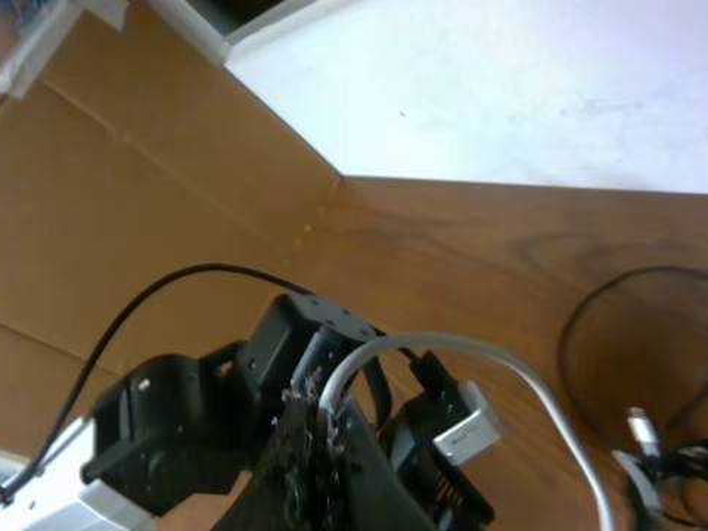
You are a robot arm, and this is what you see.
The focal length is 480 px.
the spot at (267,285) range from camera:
1030 mm.
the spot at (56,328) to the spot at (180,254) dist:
255 mm.
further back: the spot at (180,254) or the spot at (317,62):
The spot at (180,254).
